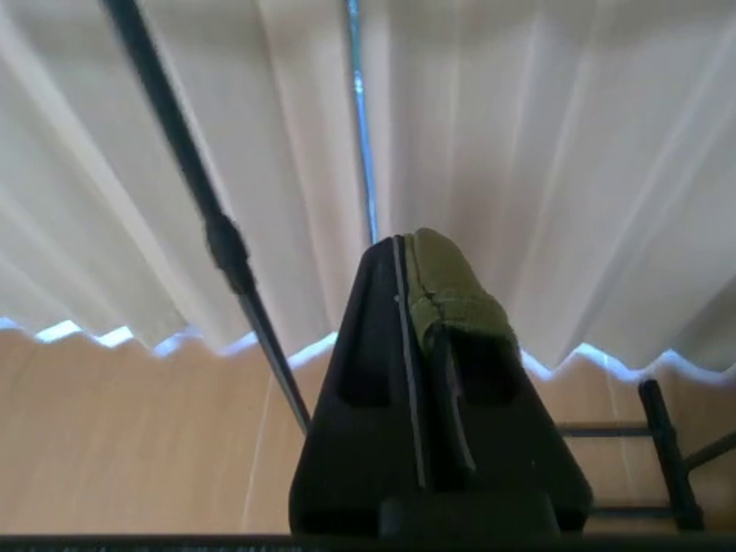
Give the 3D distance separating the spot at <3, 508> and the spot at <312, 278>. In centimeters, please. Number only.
94.1

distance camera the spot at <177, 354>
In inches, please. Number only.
53.6

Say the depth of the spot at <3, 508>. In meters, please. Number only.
1.184

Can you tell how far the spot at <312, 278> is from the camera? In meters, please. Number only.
1.043

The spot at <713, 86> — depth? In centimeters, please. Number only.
55.7

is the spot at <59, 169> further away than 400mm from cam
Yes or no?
Yes

